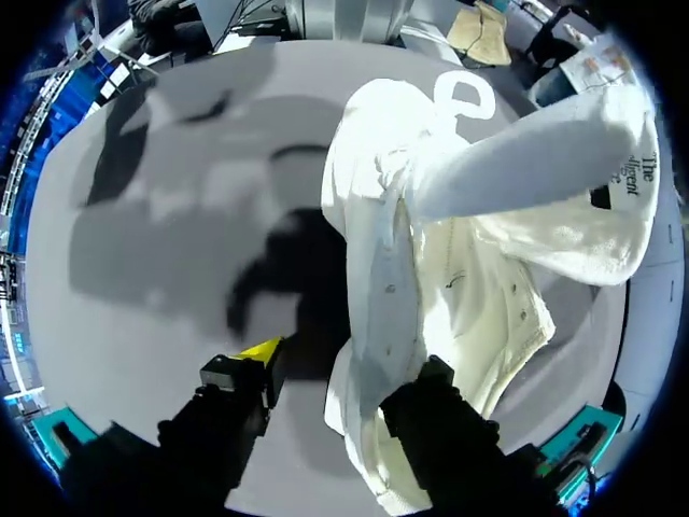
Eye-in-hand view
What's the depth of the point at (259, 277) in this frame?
16.6 centimetres

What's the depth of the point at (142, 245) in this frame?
16.0 centimetres

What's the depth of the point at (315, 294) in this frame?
16.7 centimetres

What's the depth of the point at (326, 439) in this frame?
15.4 centimetres

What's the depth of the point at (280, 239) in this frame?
16.9 centimetres

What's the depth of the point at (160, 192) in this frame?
16.6 centimetres

